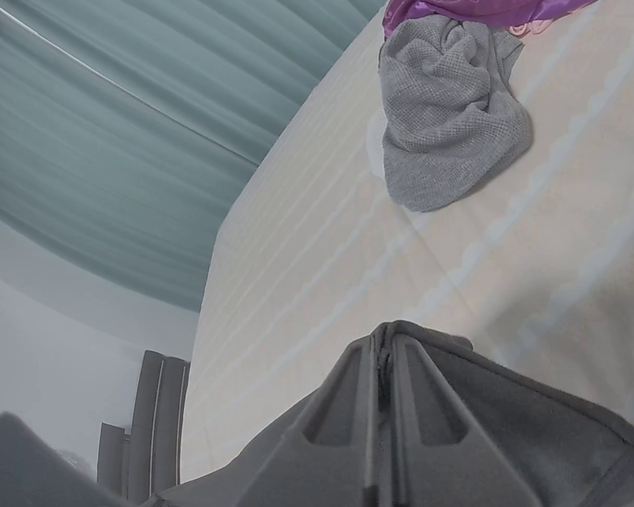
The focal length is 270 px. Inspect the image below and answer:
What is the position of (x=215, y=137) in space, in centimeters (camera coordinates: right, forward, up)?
(-58.0, 141.0, 60.9)

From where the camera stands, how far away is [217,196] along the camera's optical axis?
168.8 centimetres

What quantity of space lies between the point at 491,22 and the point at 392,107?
17.1cm

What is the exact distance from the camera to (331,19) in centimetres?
101.0

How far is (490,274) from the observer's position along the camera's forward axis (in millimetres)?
181

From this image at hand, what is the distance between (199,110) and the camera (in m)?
1.294

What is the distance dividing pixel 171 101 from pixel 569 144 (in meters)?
1.623

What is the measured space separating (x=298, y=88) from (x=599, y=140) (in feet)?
4.591

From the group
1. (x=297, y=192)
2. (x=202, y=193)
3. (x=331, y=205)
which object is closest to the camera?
(x=331, y=205)

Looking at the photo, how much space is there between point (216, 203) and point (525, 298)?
1.787 meters

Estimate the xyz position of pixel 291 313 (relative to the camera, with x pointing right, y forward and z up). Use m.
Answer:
(-0.040, 0.431, -0.093)

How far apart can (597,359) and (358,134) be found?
461mm

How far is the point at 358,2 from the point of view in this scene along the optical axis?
0.953 m

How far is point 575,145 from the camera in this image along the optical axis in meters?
0.135

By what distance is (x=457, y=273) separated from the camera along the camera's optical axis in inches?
8.14

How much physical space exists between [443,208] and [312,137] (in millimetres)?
562

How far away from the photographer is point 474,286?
0.190 metres

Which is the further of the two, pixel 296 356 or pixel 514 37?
pixel 296 356

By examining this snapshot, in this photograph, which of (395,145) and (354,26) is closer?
(395,145)

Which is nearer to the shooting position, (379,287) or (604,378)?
(604,378)

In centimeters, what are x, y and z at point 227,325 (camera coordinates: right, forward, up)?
(-23.0, 71.0, -18.6)

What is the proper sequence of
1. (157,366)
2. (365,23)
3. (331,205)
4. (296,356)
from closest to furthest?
1. (296,356)
2. (331,205)
3. (365,23)
4. (157,366)

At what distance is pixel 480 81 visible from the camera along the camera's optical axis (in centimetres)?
16.6
